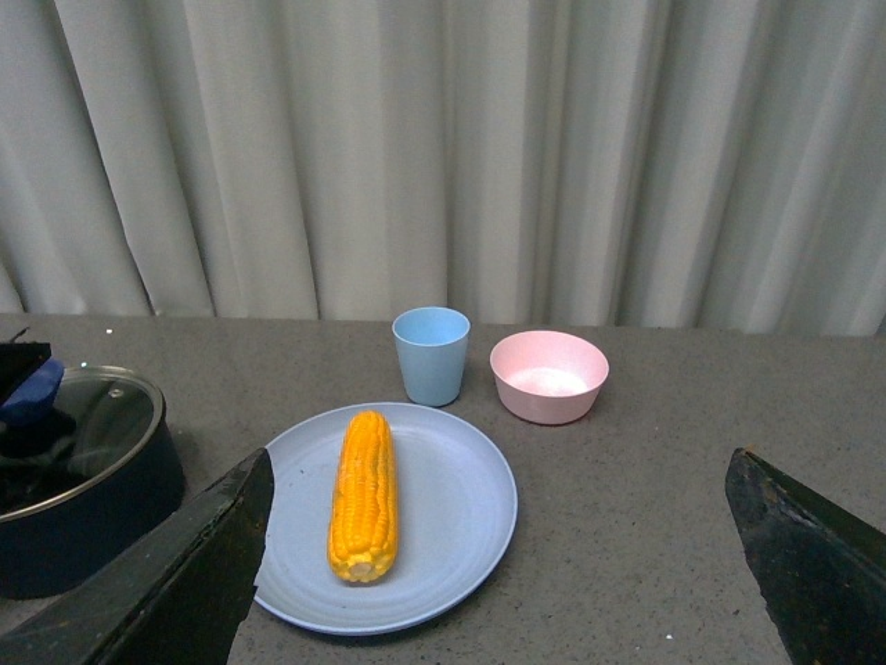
<question>How far do I shift left or right to line up with the corn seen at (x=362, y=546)? Reply in plain English.</question>
<answer>Lining my fingers up with the corn takes a sideways move of 6.4 cm to the left.</answer>
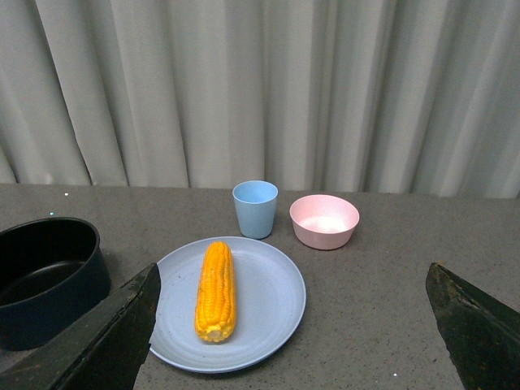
<question>How far do I shift left or right to line up with the corn? Reply in plain English.</question>
<answer>Lining my fingers up with the corn takes a sideways move of 6.1 cm to the left.</answer>
